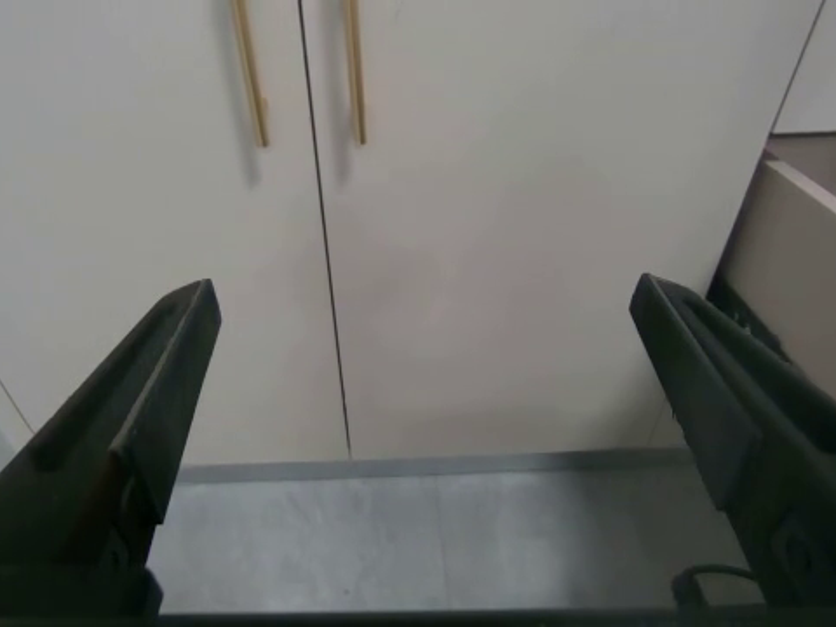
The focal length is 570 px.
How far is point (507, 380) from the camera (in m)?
0.67
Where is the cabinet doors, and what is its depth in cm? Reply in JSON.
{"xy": [530, 227], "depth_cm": 54.2}
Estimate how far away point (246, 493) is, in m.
0.82
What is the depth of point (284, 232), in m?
0.53
